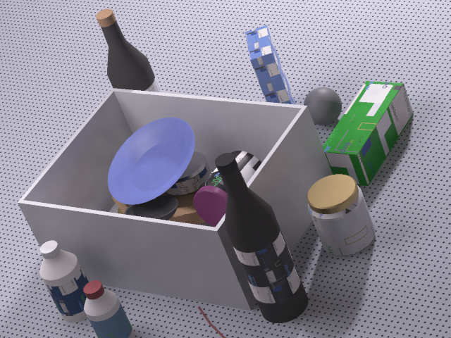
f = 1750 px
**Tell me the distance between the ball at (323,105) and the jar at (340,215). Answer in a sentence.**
The distance from the ball at (323,105) to the jar at (340,215) is 0.35 meters.

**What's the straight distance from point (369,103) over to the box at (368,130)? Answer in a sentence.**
The actual distance between point (369,103) and the box at (368,130) is close to 0.08 meters.

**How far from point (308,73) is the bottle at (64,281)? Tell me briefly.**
From the bottle at (64,281) to point (308,73) it is 0.67 meters.

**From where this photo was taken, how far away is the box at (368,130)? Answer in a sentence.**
Judging by eye, the box at (368,130) is 2.88 meters from the camera.

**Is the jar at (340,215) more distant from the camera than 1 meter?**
yes

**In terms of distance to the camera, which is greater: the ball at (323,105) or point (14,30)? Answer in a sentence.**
Comparing how far the ball at (323,105) and point (14,30) are from the camera, the farther is point (14,30).

